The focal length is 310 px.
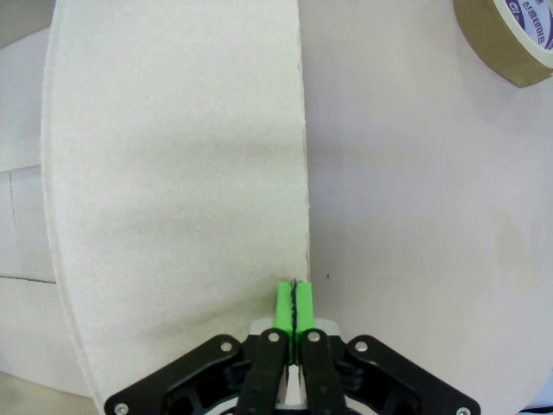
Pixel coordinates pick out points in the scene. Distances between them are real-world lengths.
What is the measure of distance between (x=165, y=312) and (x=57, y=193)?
7.8 centimetres

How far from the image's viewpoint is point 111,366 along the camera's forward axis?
137 millimetres

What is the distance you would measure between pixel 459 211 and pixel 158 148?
0.217 metres

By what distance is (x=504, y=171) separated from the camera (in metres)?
0.212

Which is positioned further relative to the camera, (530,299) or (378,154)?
(530,299)

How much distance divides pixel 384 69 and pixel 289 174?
4.86 inches

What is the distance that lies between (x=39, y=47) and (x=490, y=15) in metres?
0.364

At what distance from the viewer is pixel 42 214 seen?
0.199 meters

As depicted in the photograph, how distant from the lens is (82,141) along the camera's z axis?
118 millimetres

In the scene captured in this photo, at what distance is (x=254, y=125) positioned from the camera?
0.139 metres

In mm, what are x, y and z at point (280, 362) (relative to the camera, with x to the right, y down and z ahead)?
(1, 45, 88)

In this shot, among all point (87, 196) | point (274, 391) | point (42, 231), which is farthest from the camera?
point (42, 231)

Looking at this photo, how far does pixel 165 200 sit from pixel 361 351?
0.102m

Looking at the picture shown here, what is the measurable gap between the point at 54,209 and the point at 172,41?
0.096 meters

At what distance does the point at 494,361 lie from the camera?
24.0 centimetres

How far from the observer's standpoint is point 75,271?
12.5cm

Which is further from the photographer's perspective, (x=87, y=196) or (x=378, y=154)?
(x=378, y=154)

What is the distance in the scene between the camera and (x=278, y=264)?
0.502ft

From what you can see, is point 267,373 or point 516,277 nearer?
point 267,373

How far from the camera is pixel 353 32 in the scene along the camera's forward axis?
193 mm

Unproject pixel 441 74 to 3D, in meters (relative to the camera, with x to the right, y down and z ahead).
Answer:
(0.129, -0.110, 0.200)

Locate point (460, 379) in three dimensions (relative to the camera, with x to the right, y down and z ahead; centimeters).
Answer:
(18.6, 16.6, 24.0)

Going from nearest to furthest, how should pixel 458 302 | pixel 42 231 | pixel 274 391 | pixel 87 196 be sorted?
pixel 274 391
pixel 87 196
pixel 42 231
pixel 458 302
